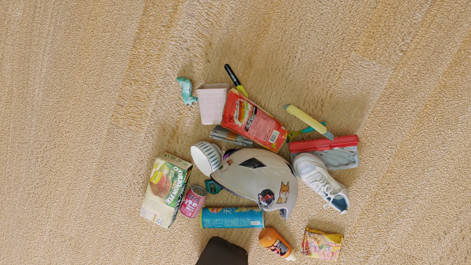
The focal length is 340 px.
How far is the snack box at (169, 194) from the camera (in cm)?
112.1
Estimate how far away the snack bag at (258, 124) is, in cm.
98.3
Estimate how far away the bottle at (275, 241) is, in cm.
113.0
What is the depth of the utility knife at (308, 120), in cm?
98.9
